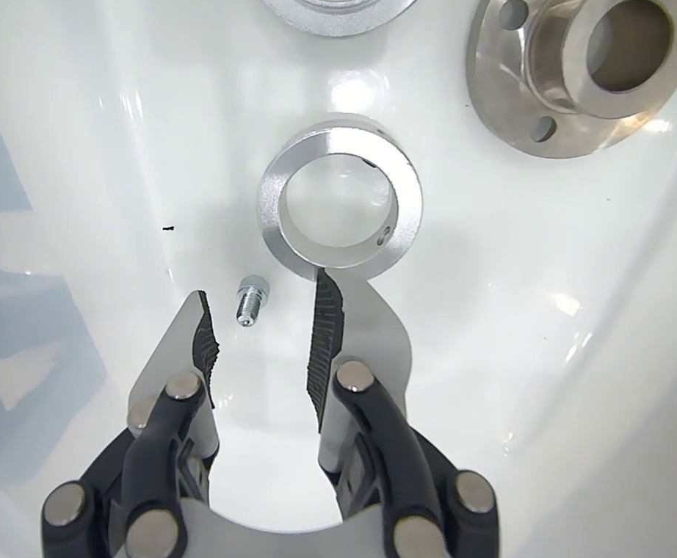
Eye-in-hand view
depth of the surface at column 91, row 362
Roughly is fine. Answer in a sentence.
The distance from the camera to the surface at column 91, row 362 is 17 cm.

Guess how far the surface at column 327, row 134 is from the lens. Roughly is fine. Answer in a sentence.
Relative to the camera, the surface at column 327, row 134 sits at a depth of 10 cm.

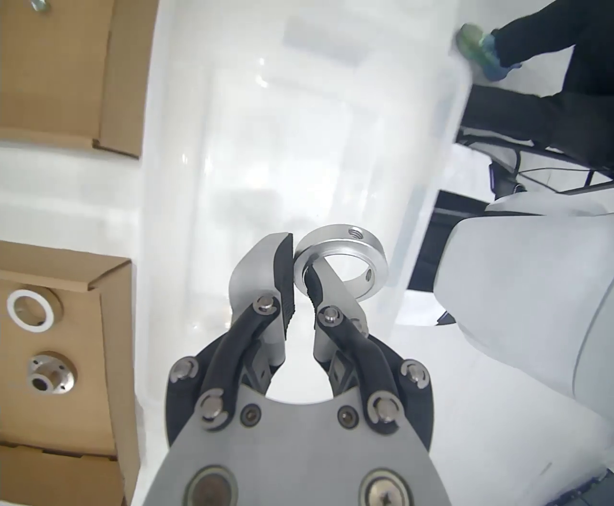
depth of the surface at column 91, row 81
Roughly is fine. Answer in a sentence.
The distance from the camera to the surface at column 91, row 81 is 13 cm.

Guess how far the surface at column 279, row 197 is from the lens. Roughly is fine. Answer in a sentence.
Relative to the camera, the surface at column 279, row 197 sits at a depth of 24 cm.

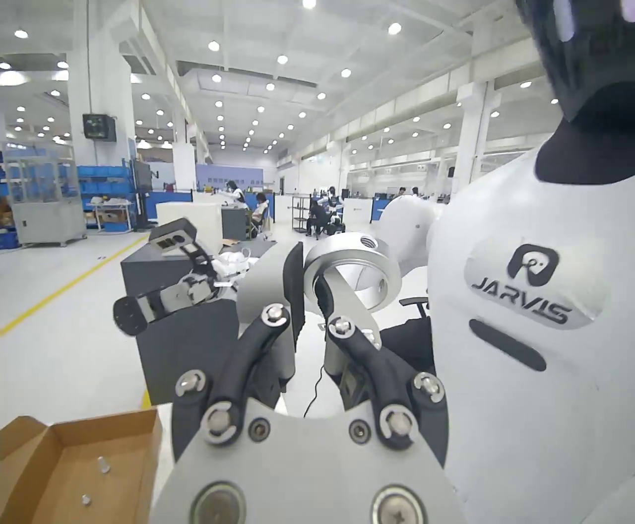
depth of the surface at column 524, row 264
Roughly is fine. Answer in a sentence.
The distance from the camera to the surface at column 524, row 264 is 18 cm.

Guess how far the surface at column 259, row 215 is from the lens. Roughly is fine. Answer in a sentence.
Relative to the camera, the surface at column 259, row 215 sits at a depth of 491 cm.

